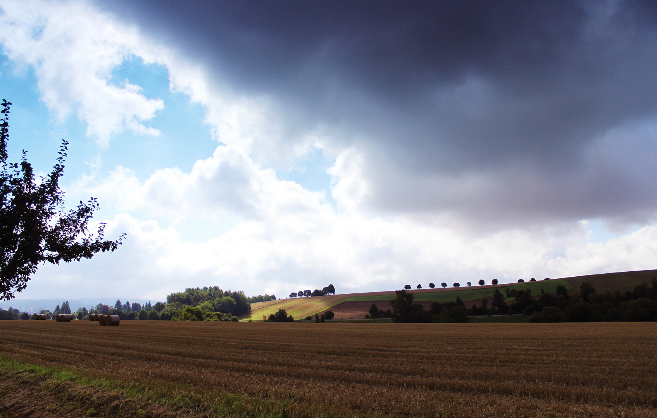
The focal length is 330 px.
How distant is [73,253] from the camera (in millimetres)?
12844

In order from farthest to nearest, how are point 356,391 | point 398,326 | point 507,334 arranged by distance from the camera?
point 398,326 → point 507,334 → point 356,391

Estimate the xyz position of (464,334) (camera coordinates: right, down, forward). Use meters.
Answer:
(14.18, 13.11, 34.16)

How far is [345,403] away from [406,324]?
7262 centimetres

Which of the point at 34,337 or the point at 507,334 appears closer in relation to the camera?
the point at 34,337

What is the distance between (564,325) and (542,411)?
60552mm

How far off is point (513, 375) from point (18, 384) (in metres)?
16.3

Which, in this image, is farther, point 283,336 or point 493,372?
point 283,336

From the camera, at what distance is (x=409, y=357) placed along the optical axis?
1648 cm

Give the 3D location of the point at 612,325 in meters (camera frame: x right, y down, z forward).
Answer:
(45.46, 18.64, 52.44)

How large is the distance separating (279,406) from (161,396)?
330 cm

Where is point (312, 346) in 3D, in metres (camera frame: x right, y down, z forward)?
(-1.11, 9.35, 22.30)

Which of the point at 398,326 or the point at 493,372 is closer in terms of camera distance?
the point at 493,372

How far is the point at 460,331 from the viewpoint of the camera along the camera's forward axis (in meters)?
40.5

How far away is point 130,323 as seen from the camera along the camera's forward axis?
64.5 m

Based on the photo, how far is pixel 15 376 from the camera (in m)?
10.9

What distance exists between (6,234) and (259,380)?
993cm

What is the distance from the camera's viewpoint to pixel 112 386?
9.34 metres

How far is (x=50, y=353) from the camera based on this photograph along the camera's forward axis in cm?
1723

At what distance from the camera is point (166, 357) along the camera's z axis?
1634 cm

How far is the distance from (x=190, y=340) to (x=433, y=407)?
23.3m

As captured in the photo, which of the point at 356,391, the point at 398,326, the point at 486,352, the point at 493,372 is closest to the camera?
the point at 356,391

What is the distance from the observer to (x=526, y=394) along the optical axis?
9695 mm
